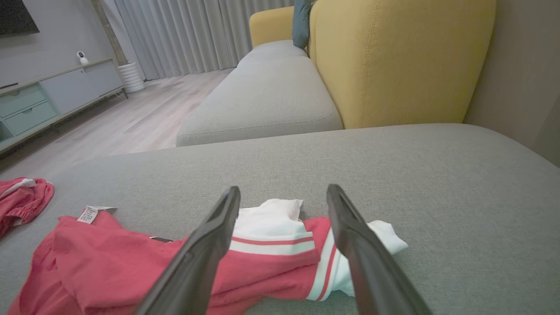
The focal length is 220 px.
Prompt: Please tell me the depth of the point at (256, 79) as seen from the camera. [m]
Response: Approx. 1.03 metres

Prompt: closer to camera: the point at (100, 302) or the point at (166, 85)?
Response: The point at (100, 302)

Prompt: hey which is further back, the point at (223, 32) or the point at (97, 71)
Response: The point at (223, 32)

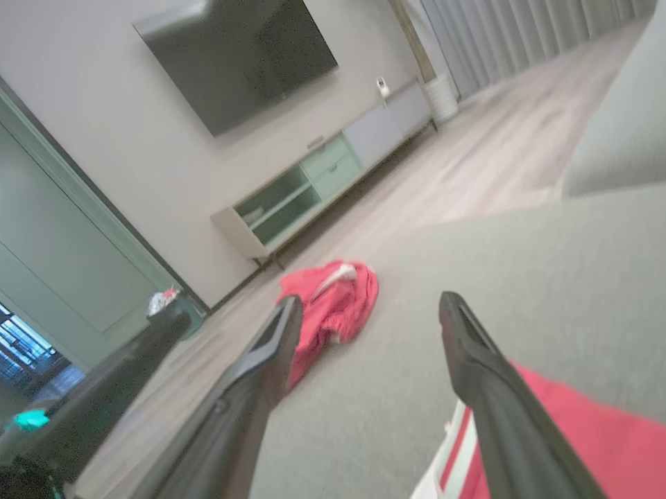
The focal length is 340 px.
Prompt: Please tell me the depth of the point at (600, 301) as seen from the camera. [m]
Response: Approx. 0.21 metres

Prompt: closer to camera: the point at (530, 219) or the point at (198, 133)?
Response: The point at (530, 219)

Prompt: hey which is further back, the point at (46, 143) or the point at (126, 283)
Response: The point at (126, 283)

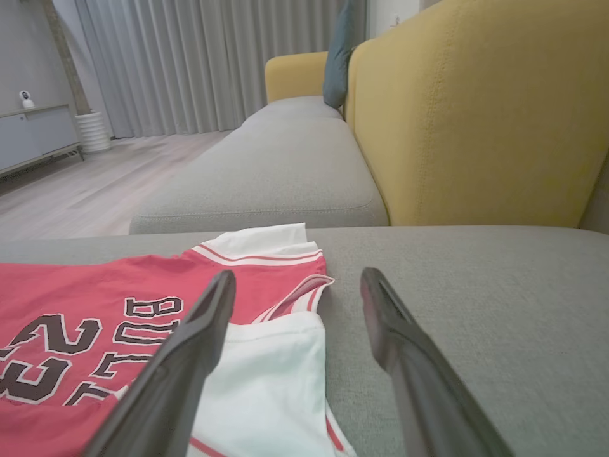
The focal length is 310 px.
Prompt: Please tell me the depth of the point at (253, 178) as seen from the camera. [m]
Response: Approx. 0.72 metres

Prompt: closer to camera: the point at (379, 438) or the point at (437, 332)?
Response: The point at (379, 438)

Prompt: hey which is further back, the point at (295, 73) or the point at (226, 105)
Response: The point at (226, 105)

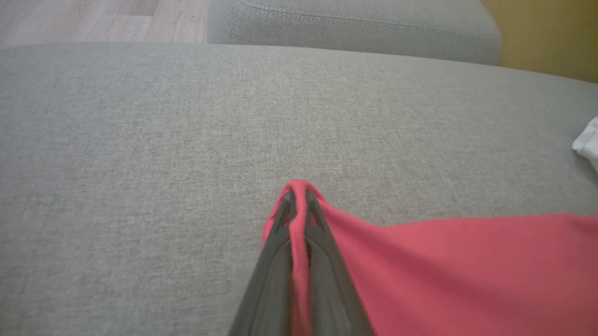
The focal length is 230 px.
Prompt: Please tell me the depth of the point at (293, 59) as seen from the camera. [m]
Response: Approx. 0.20 metres

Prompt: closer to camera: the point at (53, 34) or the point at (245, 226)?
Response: The point at (245, 226)

